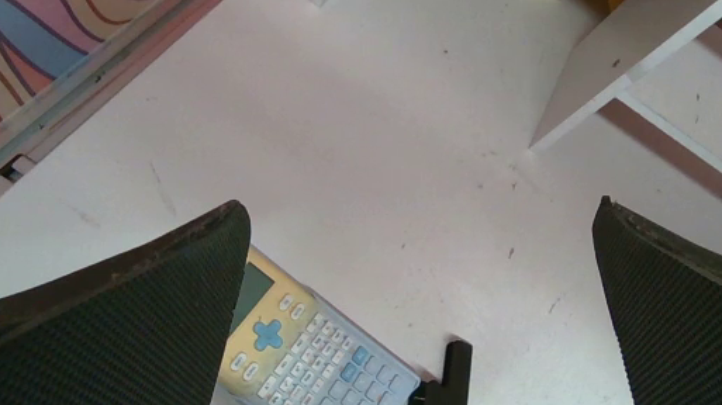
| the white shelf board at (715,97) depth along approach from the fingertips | 24.5 cm |
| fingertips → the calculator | 25.6 cm |
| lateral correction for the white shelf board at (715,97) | right |
